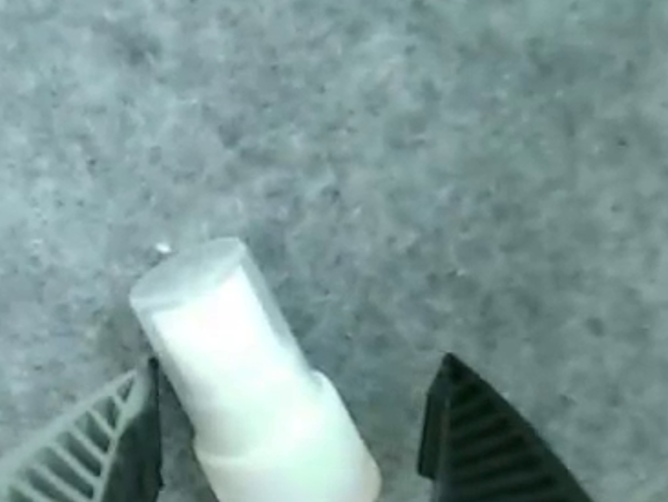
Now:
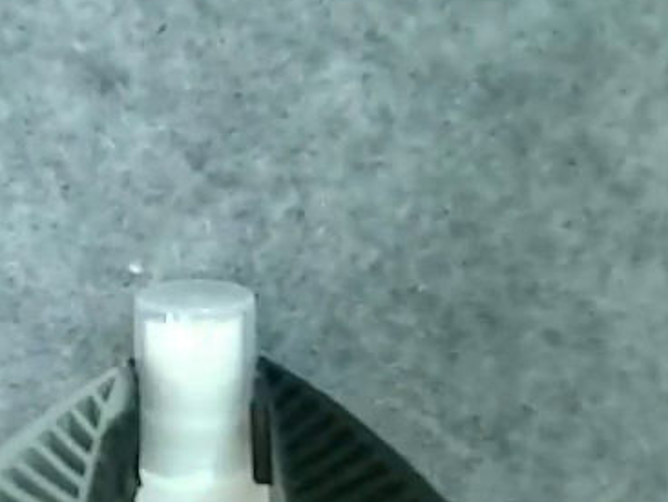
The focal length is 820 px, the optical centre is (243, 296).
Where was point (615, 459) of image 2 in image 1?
[655, 452]
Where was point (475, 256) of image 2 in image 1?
[518, 240]
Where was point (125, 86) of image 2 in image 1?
[155, 57]
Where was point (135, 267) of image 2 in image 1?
[164, 247]
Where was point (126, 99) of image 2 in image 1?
[157, 71]
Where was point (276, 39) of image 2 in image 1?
[316, 8]
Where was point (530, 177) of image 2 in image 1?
[579, 158]
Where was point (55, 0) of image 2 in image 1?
out of view
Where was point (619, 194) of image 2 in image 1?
out of view
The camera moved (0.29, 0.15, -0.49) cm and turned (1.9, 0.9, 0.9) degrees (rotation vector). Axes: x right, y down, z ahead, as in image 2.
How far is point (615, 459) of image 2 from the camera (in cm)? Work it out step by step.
Same point in image 1: (655, 452)
Lens distortion: small
With the camera's turn undone = (655, 452) rotated by (-1.9, -0.9, -0.9) degrees = (644, 473)
Parallax in x = 644 - 615 = 29 px
Pixels from centre = 644 - 243 = 401 px
Depth = (focal length * move right - pixels from centre * move ahead) / parallax = (820 * 0.29 - 401 * (-0.49)) / 29 = (237.8 - (-196.49)) / 29 = 434.29 / 29 = 15.0 cm
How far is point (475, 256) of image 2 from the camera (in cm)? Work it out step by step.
Same point in image 1: (518, 240)
Lens distortion: small
With the camera's turn undone = (518, 240) rotated by (-1.9, -0.9, -0.9) degrees = (503, 263)
Parallax in x = 503 - 475 = 28 px
Pixels from centre = 503 - 243 = 260 px
Depth = (focal length * move right - pixels from centre * move ahead) / parallax = (820 * 0.29 - 260 * (-0.49)) / 28 = (237.8 - (-127.4)) / 28 = 365.2 / 28 = 13.0 cm
